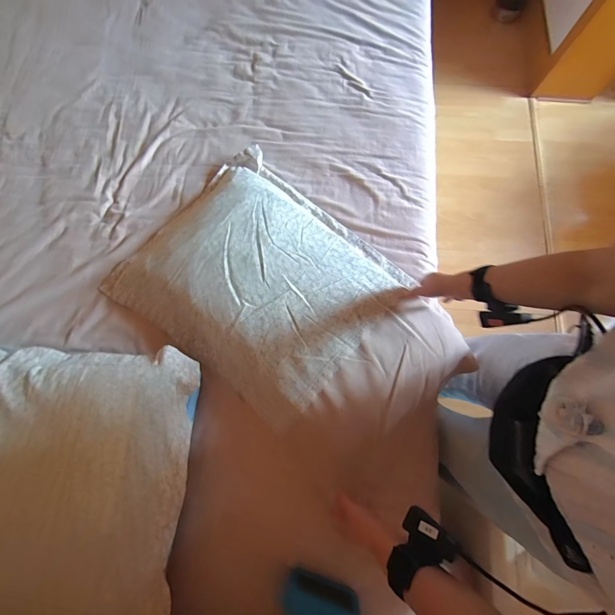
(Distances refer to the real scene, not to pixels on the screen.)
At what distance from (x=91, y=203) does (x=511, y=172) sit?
157.2 cm

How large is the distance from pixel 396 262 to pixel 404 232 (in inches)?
3.22

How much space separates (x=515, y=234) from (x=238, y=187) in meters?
1.149

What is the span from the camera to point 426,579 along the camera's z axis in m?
0.368

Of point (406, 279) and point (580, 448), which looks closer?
point (580, 448)

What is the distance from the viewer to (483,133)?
1.379m

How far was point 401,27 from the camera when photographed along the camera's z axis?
88.7 cm

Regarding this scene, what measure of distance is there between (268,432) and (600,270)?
0.626 m

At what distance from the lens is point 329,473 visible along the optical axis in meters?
0.675

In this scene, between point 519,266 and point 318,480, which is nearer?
point 519,266

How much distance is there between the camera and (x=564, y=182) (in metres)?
1.312

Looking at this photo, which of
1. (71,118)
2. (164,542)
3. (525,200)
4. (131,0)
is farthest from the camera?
(525,200)

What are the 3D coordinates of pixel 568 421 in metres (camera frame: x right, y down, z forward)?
(0.222, 0.097, 0.261)

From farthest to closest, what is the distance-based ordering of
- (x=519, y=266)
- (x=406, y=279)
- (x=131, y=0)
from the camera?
(x=131, y=0)
(x=406, y=279)
(x=519, y=266)

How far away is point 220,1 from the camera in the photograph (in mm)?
928

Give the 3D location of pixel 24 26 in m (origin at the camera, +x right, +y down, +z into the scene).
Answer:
(-0.837, -0.833, 0.907)

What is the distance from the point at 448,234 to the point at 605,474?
3.994 ft

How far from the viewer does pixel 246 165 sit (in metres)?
0.804

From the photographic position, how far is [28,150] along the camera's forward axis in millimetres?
823

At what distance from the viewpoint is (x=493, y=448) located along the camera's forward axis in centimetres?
44.5

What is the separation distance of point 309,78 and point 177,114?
1.266 ft

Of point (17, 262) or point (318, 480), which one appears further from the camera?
point (17, 262)

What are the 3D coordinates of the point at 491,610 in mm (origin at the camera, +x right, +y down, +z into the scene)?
(194, 318, 322)
